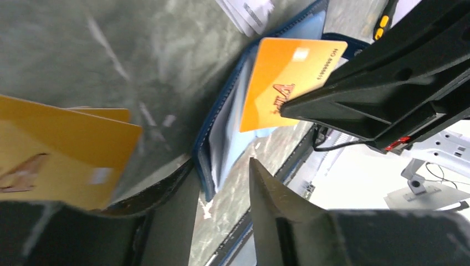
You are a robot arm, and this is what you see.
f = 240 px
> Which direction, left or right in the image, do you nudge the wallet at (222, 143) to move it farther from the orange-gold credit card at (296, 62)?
left
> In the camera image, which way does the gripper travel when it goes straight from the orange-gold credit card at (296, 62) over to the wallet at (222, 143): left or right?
left
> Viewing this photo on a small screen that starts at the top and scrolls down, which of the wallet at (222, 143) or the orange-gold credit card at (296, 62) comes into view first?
the orange-gold credit card
